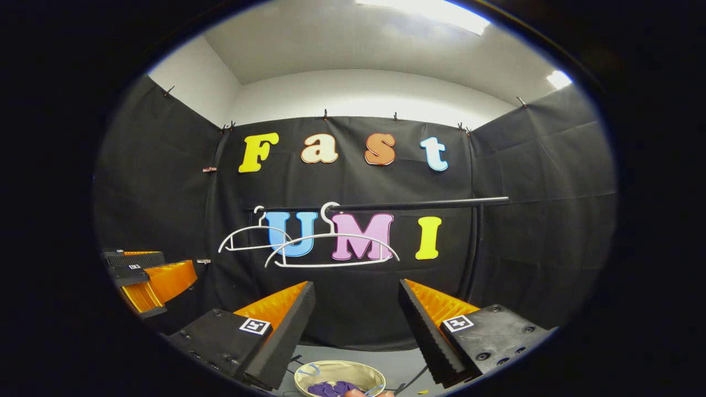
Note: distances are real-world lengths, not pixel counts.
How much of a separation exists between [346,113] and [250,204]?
0.97 metres

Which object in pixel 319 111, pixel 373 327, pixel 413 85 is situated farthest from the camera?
pixel 413 85

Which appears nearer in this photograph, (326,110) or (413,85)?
(326,110)

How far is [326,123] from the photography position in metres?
1.08

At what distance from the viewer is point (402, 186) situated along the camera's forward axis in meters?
1.03

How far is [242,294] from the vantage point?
0.86m

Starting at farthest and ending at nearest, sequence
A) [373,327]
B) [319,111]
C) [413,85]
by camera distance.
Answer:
[413,85] → [319,111] → [373,327]

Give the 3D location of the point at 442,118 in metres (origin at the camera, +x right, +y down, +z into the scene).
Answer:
(0.743, -0.810, 1.192)

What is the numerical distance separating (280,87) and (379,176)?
5.118 ft

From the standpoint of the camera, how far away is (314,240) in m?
0.96

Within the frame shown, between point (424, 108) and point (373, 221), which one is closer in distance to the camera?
point (373, 221)

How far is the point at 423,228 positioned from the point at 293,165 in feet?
2.96

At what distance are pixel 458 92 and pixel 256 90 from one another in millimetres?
2409

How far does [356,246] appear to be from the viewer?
962 millimetres

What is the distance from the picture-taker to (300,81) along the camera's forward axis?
1419 mm

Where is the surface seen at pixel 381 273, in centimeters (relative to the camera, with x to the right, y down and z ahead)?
(16.0, 46.2, 94.4)

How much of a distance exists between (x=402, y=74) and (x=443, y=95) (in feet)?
1.83

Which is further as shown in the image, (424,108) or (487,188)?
(424,108)

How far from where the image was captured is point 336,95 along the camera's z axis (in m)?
1.40

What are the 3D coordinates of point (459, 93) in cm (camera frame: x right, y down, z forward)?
(133.2, -157.4, 151.1)

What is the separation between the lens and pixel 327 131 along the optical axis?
107.0cm

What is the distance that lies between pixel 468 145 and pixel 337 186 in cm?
108.5

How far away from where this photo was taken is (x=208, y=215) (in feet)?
2.90
